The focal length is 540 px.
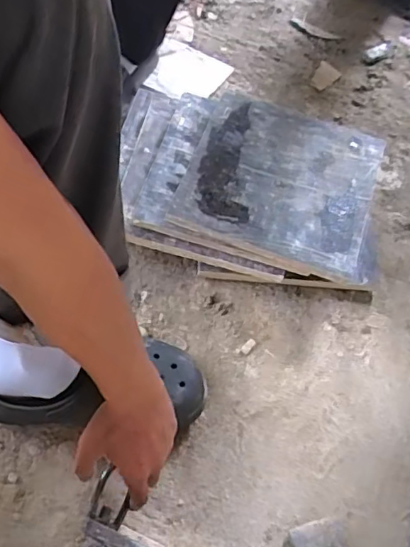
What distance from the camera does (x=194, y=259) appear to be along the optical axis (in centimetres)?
73.7

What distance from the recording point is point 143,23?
2.692ft

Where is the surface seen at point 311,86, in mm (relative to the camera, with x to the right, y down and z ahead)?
(193, -342, 1022)

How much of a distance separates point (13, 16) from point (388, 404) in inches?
25.30

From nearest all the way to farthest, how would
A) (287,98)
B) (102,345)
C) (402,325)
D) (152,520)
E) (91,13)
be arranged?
(91,13) < (102,345) < (152,520) < (402,325) < (287,98)

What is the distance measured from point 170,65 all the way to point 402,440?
74.5cm

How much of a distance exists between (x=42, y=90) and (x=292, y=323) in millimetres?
540

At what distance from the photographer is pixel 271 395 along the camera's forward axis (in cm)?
70.4

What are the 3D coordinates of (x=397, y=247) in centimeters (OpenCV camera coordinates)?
(28.9, -3.9, 84.7)

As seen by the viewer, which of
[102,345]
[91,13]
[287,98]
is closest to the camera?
[91,13]

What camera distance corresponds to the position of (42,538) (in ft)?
1.946

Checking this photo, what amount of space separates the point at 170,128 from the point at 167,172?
0.303ft

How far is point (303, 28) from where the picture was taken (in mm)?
1114

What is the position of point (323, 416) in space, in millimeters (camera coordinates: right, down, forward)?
(150, 183, 699)

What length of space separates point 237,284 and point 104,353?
413mm

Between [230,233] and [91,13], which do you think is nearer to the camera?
[91,13]

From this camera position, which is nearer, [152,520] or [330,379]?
[152,520]

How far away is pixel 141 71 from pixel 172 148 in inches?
7.41

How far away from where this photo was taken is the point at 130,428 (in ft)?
1.633

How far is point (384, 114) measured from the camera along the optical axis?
3.336 feet

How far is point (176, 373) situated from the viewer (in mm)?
639

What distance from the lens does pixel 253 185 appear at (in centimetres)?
75.6
